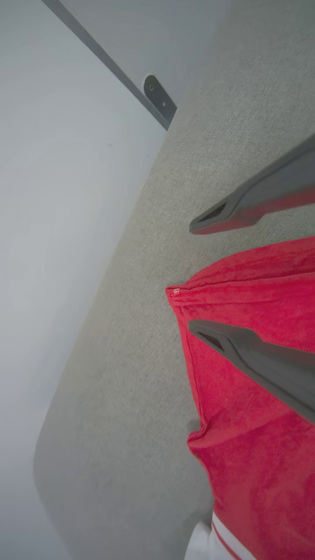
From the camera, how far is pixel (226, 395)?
22.4 cm.
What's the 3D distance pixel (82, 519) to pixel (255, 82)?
70.6 cm.
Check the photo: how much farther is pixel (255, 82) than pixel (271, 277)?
3.1 cm.
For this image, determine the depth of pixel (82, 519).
36.4 cm.
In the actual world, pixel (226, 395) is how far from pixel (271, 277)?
13.0 cm.
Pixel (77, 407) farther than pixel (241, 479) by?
16.7 cm.
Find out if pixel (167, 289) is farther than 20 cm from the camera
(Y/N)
Y.
